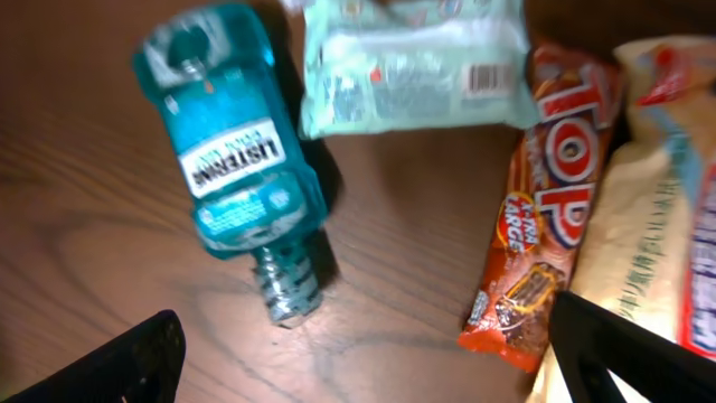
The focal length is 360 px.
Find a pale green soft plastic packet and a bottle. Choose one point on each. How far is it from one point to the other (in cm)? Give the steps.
Pale green soft plastic packet: pixel (414, 65), depth ≈ 18.3 cm
Bottle: pixel (203, 62), depth ≈ 18.7 cm
Gap across the image ≈ 10.9 cm
Depth gap = 18.7 − 18.3 = 0.4 cm
Straight-line distance = √(gap across the image² + depth gap²) = √(10.9² + 0.4²) = 10.9 cm
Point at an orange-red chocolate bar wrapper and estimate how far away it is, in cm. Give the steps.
Pixel: (557, 157)
Edges: (503, 357), (583, 54)
Apparent size = √((583 − 503)² + (357 − 54)²) = 313 px
Physical size ≈ 16.4 cm
Depth = focal length × physical size ÷ apparent size = 360 × 16.4 ÷ 313 = 18.9 cm
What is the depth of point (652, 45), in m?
0.17
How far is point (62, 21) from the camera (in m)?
0.24
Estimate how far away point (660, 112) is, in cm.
16.4
